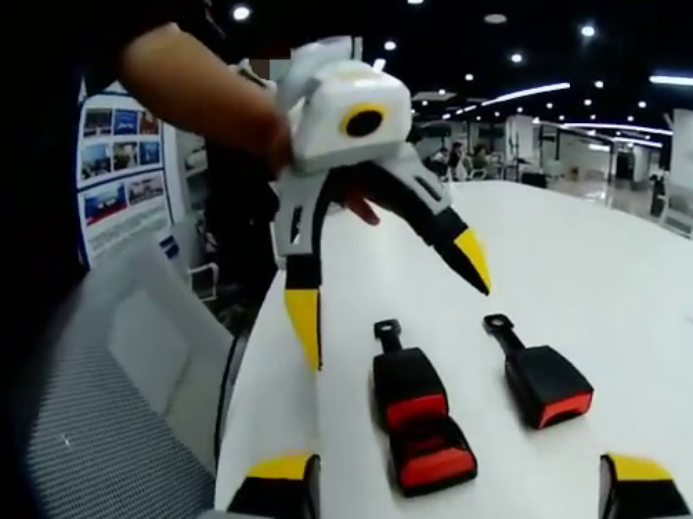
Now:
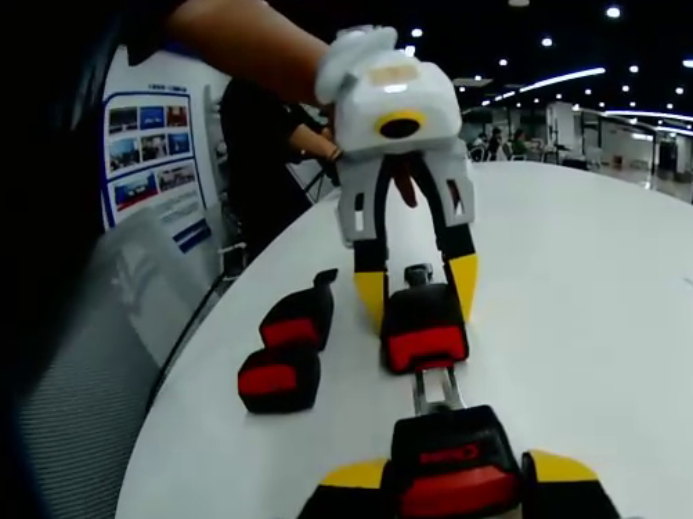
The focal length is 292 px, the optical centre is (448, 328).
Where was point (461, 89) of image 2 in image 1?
[423, 102]
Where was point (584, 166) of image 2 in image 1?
[544, 180]
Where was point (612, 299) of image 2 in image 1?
[645, 343]
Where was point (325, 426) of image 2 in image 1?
[499, 487]
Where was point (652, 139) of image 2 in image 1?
[609, 149]
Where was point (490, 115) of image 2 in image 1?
[449, 129]
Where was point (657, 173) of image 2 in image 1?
[614, 183]
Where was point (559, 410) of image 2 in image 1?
[646, 435]
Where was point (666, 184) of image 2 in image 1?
[622, 194]
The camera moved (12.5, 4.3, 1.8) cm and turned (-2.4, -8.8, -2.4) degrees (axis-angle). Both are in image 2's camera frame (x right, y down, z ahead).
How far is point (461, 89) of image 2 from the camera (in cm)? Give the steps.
Same point in image 1: (423, 102)
Lens distortion: too large to triangulate
Estimated depth ≈ 484.8 cm
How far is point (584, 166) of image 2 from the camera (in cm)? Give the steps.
Same point in image 1: (544, 180)
Lens distortion: too large to triangulate
Estimated depth ≈ 442.2 cm
